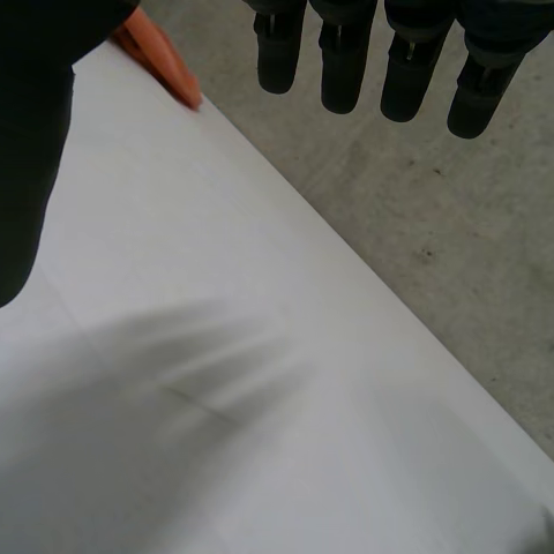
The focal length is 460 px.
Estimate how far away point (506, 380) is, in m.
0.62
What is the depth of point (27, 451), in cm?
16.4
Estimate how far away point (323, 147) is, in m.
0.73
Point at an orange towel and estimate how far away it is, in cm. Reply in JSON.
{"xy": [140, 37], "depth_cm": 63.1}
